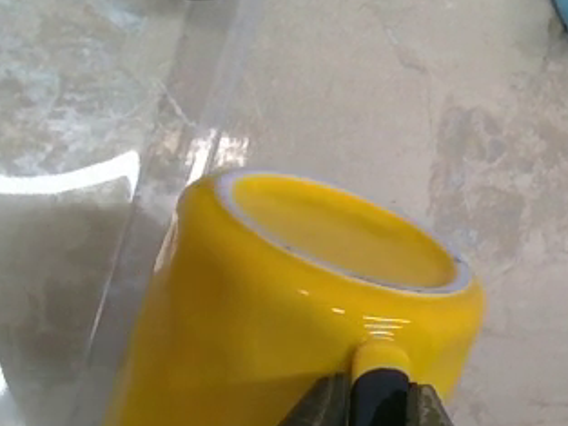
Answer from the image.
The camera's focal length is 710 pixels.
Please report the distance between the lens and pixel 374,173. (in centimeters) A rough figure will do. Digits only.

34

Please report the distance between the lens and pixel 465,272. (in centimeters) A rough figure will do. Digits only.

19

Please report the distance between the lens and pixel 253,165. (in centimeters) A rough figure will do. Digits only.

31

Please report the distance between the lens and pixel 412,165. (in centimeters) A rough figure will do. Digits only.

35

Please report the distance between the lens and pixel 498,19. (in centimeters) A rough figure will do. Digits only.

38

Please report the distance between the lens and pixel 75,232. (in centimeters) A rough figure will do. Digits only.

27

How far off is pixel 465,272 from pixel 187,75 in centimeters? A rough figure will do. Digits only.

15

